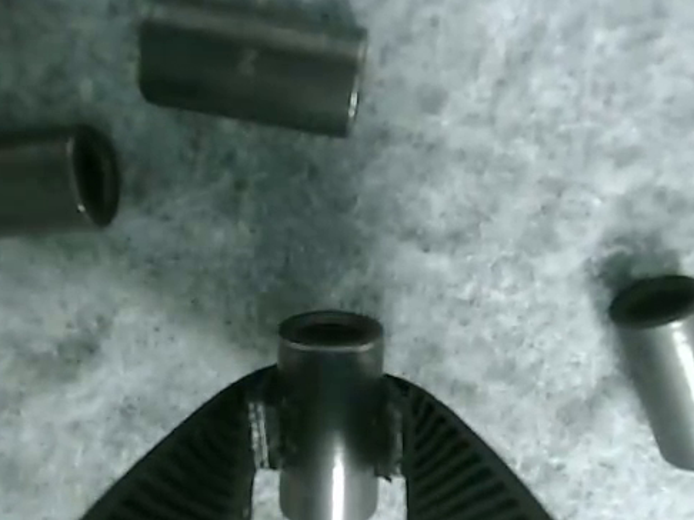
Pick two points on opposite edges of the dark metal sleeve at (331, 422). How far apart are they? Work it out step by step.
Real size ≈ 1.8 cm
Endpoints: (282, 422), (384, 422)
Size in the image = 384 - 282 = 102 px
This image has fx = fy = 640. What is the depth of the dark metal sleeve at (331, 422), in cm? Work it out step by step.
Distance from the camera = focal length * real size / size in the image = 640 * 1.8 / 102 = 11.3 cm
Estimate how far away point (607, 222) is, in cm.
12.0
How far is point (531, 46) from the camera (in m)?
0.110
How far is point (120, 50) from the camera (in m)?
0.111
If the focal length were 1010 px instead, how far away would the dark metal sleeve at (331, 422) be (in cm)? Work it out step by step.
Distance from the camera = focal length * real size / size in the image = 1010 * 1.8 / 102 = 17.8 cm
